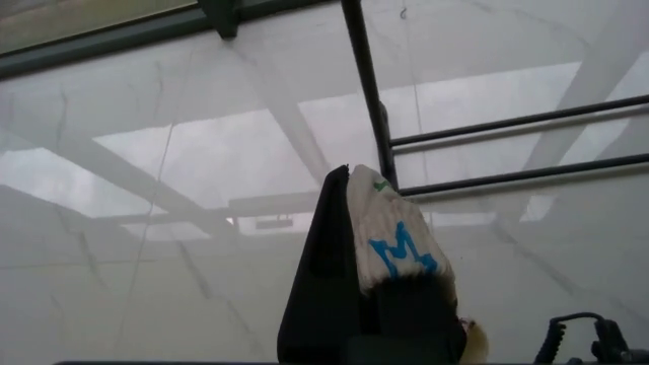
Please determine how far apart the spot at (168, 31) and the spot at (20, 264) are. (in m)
Best guess: 0.926 meters.

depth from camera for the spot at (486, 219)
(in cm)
I'd estimate 72.9 centimeters.

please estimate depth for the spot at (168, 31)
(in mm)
The camera is 1250 millimeters from the spot at (168, 31).

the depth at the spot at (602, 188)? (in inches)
It's roughly 27.4 inches from the lens.

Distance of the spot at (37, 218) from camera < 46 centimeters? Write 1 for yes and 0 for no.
0

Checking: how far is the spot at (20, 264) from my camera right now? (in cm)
About 101.2 centimeters from the camera.

